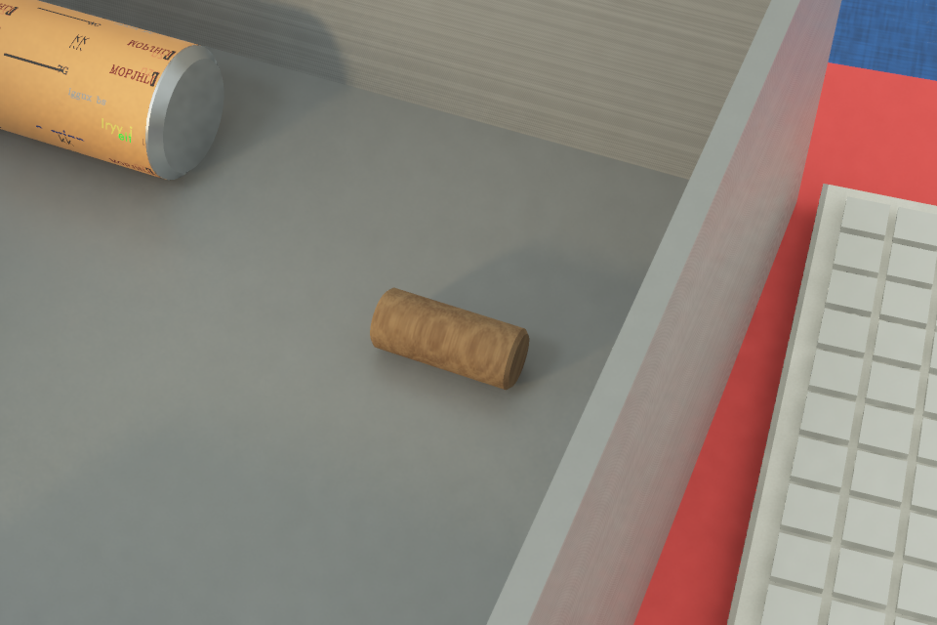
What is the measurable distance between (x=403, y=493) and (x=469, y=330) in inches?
2.36

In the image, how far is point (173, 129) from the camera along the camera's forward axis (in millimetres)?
554

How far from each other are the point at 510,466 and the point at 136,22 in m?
0.281

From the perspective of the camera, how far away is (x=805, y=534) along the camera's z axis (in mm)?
461

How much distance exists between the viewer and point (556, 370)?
51.9 centimetres

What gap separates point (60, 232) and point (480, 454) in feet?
0.628

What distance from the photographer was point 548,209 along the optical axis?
0.569 m

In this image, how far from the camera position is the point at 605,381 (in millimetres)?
306

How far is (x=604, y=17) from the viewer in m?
0.536

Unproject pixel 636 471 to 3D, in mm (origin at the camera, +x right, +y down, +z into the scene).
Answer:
(40, 38, 354)

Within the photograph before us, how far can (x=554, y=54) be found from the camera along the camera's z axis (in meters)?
0.559

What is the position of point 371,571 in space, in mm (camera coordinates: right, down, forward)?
(-31, 82, 468)

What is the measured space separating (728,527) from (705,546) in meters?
0.011

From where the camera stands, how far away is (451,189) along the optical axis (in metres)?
0.577

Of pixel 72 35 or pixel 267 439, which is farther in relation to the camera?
pixel 72 35

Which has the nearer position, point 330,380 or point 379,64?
point 330,380

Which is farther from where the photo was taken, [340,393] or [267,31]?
[267,31]
